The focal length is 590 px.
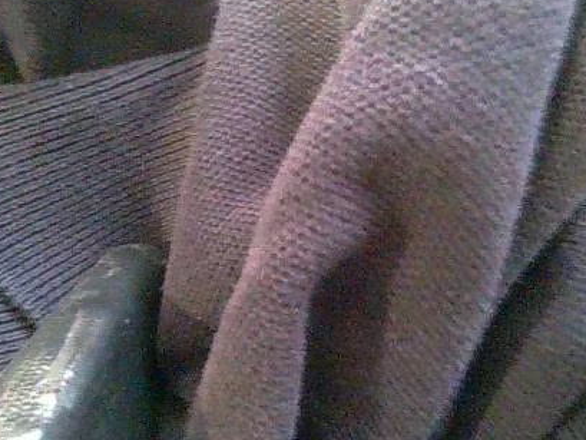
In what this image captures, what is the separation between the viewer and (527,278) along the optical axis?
60mm

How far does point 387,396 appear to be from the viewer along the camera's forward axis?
61 mm

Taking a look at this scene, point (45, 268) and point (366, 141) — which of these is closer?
point (366, 141)

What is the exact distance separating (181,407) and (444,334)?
0.041 meters

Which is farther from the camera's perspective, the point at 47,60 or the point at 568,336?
the point at 47,60

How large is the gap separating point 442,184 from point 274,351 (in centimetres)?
2.3

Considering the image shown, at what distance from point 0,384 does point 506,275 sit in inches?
2.13

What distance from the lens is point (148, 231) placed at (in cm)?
9.4

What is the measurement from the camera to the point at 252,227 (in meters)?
0.069

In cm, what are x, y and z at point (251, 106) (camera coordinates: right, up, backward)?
(-0.5, 1.4, -7.1)

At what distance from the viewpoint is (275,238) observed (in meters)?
0.057

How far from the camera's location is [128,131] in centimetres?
8.9

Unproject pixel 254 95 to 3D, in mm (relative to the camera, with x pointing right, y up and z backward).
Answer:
(-5, 15, -71)

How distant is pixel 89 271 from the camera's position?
78mm

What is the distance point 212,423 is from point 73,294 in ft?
0.085

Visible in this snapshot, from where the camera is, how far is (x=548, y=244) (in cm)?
5.9

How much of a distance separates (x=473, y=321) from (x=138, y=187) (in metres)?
0.057

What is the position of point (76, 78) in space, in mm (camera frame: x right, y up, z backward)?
(-30, 20, -83)

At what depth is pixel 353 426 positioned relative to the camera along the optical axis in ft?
0.208

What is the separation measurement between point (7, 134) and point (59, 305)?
0.028 m

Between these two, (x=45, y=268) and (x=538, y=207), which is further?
(x=45, y=268)
